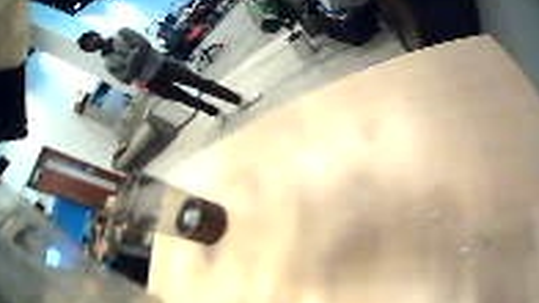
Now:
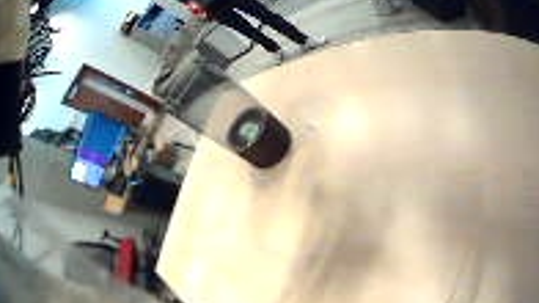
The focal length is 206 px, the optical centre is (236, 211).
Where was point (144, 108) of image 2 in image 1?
[107, 184]
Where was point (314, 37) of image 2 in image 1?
[248, 95]
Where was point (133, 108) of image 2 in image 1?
[96, 186]
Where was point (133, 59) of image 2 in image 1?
[90, 137]
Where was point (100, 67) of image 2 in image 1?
[60, 148]
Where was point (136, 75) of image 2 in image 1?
[94, 153]
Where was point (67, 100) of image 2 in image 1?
[31, 184]
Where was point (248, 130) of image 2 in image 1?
[190, 218]
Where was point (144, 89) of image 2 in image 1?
[104, 166]
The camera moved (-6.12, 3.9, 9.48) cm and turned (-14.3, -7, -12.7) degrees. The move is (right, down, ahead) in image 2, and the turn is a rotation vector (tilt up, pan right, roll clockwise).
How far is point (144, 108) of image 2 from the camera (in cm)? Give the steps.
Same point in image 1: (107, 184)
Lens distortion: too large to triangulate
Estimated depth ≈ 362.6 cm
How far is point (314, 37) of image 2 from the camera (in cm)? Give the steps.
Same point in image 1: (248, 95)
Lens distortion: too large to triangulate
Estimated depth ≈ 146.3 cm
